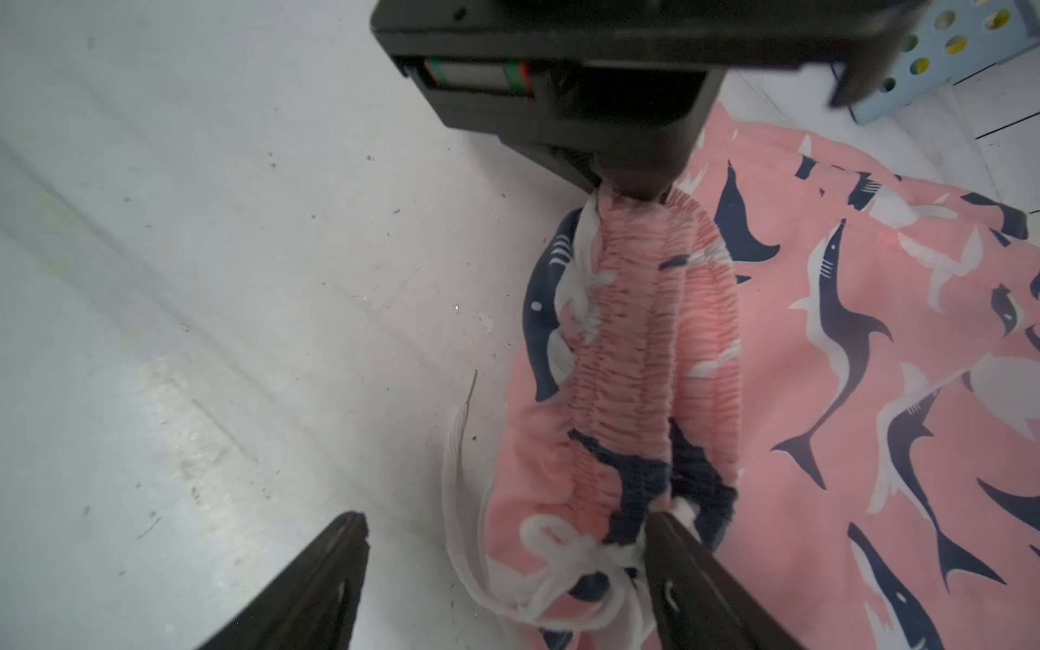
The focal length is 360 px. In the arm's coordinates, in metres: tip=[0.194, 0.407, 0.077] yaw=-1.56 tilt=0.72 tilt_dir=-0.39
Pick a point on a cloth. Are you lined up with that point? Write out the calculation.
Cloth: pixel (767, 359)
Spot straight below the gripper: (466, 485)
Gap right in the picture ≈ 0.153 m
Gap up in the picture ≈ 0.052 m
Picture right, in the arm's axes = (cos(yaw), sin(yaw)) = (cos(-1.56), sin(-1.56)) = (0.011, -1.000)
Picture up, in the arm's axes = (-sin(yaw), cos(yaw)) = (1.000, 0.011)
Move = gap right · picture right + gap up · picture up = 0.153 · (0.011, -1.000) + 0.052 · (1.000, 0.011) = (0.054, -0.152) m
Goal = tip + move = (0.194, 0.407) + (0.054, -0.152) = (0.248, 0.255) m
Length of the move = √(0.054² + (-0.152)²) = 0.161 m
Lined up (within 0.02 m)? 0.161 ≥ 0.02, so no
